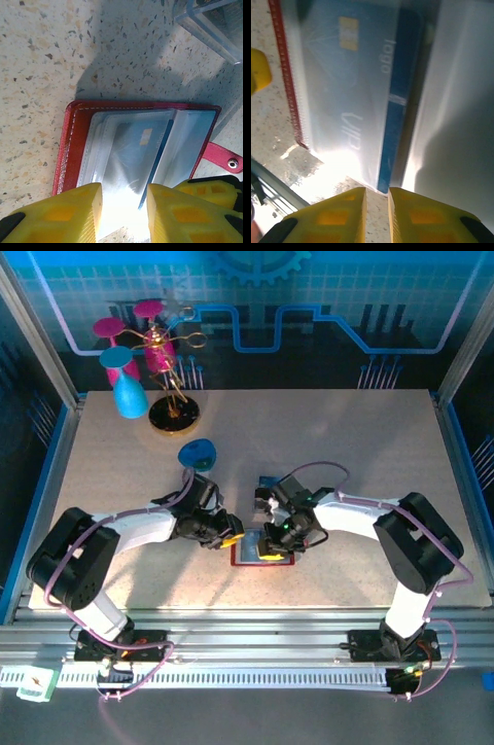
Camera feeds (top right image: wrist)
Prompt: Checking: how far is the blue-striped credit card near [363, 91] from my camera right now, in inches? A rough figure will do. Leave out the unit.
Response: 3

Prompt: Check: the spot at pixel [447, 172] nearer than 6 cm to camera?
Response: No

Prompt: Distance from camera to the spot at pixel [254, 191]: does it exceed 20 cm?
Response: Yes

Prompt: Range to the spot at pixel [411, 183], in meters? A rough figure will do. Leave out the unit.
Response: 0.10

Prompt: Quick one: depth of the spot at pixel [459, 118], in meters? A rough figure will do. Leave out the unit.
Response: 0.07

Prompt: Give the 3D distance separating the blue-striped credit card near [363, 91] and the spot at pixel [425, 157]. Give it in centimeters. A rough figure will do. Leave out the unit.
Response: 4

